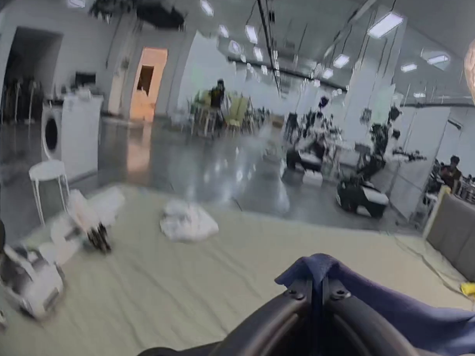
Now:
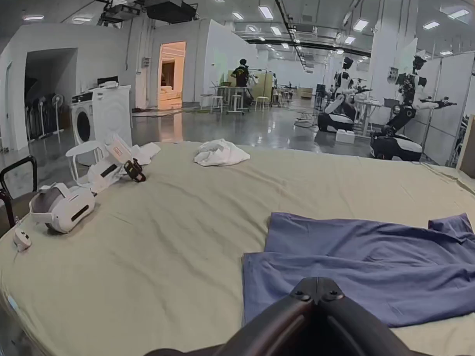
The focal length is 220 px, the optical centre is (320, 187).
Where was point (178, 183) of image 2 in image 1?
[146, 266]
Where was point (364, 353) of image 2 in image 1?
on the gripper
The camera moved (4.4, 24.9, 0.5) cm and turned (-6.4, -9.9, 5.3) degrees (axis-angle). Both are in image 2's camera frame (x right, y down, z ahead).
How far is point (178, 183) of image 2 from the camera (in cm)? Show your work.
Same point in image 1: (146, 266)
Lens distortion: too large to triangulate
Depth by eye ≈ 64.5 cm
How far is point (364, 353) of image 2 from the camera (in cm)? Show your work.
Same point in image 1: it moves with the camera, so can't triangulate
Depth by eye ≈ 6.1 cm
